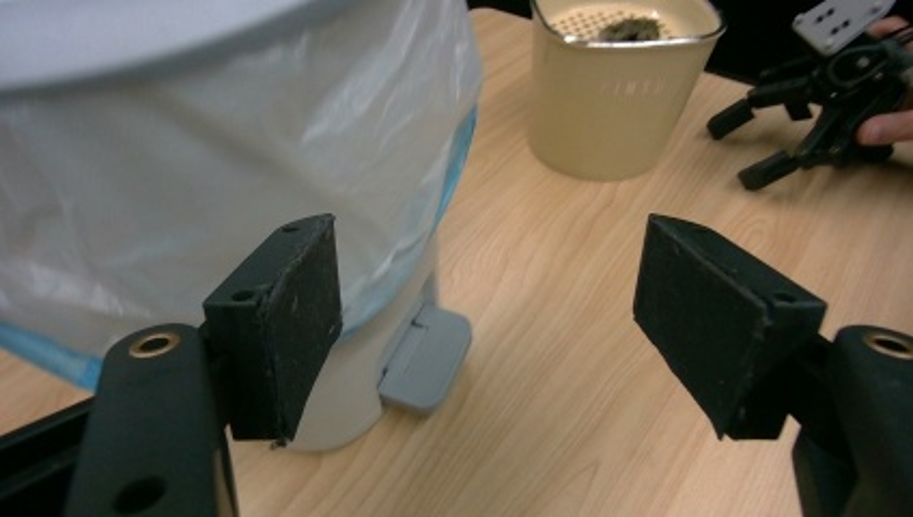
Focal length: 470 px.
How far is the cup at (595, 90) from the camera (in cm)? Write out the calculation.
Actual span ≈ 12.7 cm
Edge pixels: (532, 90), (690, 90)
Span in the image = 690 - 532 = 158 px
Depth = focal length · actual span / span in the image = 470 · 12.7 / 158 = 37.8 cm
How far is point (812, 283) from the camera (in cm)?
35.0
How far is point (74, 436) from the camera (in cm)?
6.6
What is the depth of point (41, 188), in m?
0.104
